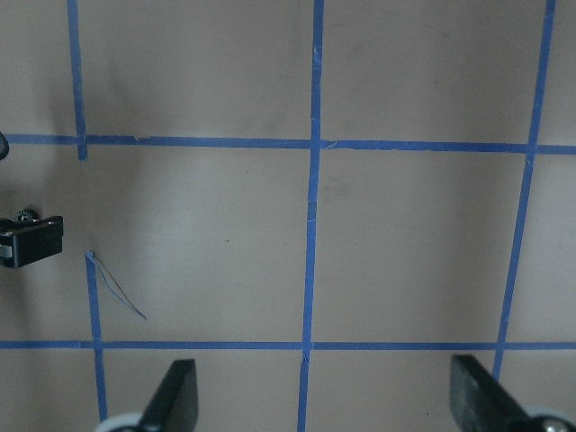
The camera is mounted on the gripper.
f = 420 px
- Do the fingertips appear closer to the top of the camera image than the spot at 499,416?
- Yes.
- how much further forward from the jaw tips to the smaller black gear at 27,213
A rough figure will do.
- About 292 millimetres.
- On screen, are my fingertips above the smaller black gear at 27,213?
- No.
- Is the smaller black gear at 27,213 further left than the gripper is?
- Yes.
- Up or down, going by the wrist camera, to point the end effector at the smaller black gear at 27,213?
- Up.
